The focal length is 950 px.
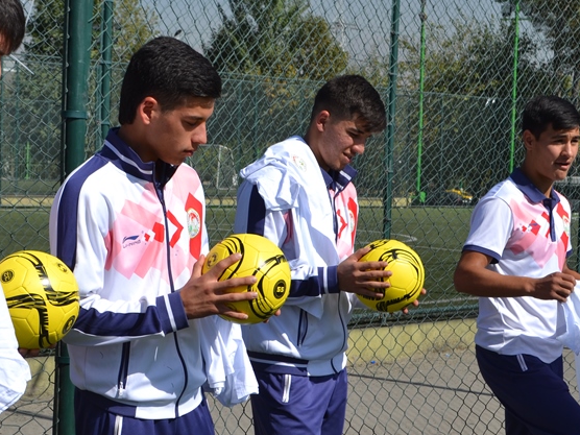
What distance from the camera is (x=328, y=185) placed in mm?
3727

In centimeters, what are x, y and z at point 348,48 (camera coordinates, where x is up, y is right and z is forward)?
(95, 33, 538)

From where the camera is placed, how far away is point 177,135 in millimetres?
2779

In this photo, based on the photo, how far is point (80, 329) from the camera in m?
2.62

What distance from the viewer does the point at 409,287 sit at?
11.2 ft

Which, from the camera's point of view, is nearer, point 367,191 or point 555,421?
point 555,421

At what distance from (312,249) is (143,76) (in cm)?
107

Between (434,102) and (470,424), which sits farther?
(434,102)

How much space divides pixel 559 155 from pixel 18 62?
3197 millimetres

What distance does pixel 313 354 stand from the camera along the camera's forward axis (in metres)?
3.57

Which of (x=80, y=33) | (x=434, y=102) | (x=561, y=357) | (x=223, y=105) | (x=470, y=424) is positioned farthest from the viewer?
(x=223, y=105)

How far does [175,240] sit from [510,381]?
1.78 m

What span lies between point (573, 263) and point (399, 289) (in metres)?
5.98

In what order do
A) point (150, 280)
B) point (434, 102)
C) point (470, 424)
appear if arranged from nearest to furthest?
point (150, 280) < point (470, 424) < point (434, 102)

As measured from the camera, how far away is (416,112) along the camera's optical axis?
8.87 meters

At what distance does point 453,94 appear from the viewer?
23.9ft

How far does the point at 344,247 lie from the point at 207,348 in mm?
1054

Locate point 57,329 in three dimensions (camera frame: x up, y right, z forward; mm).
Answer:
(-291, -606, 2450)

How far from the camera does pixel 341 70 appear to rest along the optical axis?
5.92m

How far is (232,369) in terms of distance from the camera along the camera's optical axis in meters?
2.98

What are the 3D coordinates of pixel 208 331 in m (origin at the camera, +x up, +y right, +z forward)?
(-0.35, -0.25, 2.91)

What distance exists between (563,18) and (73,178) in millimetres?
4516
